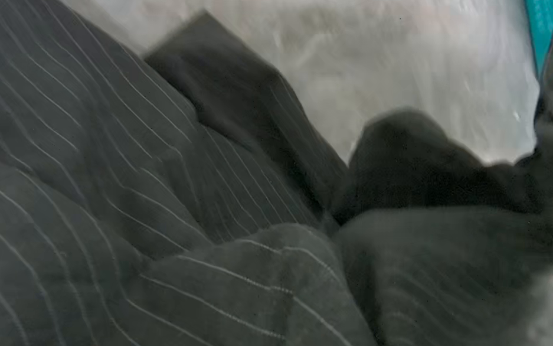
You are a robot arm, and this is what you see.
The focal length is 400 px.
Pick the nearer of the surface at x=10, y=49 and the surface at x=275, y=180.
The surface at x=10, y=49 is in front.
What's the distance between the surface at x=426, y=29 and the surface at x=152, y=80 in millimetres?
Estimated: 322 mm.
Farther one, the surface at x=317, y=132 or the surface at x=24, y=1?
Looks like the surface at x=317, y=132.
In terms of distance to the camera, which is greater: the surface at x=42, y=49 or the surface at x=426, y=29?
The surface at x=426, y=29 lies farther out.
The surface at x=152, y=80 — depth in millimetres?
The depth is 305 mm.
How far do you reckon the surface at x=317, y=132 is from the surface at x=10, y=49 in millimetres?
Best guess: 222 mm.
